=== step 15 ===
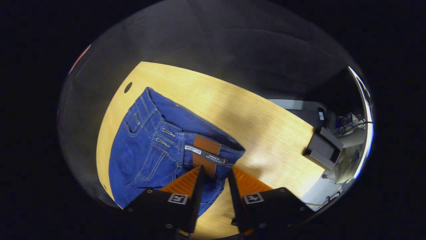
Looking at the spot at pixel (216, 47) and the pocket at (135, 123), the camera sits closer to the pocket at (135, 123).
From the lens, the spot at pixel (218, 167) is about 0.124 metres away.
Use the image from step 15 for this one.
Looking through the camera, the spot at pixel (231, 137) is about 0.157 metres away.
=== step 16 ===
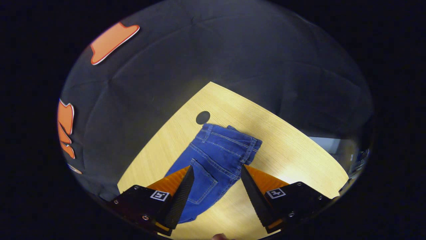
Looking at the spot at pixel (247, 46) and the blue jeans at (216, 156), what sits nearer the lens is the blue jeans at (216, 156).
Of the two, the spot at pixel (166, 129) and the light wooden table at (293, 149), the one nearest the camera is the light wooden table at (293, 149).
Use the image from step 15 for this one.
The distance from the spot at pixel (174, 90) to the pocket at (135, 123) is 0.138 metres.
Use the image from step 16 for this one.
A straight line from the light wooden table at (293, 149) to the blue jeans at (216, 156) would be 0.164 metres long.
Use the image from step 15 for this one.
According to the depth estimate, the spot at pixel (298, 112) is 0.494 metres from the camera.
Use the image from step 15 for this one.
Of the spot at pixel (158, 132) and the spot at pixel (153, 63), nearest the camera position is the spot at pixel (158, 132).
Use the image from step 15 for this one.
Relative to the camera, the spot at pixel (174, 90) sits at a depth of 0.223 metres.
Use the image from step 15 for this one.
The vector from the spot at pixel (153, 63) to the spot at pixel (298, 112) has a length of 0.809 metres.
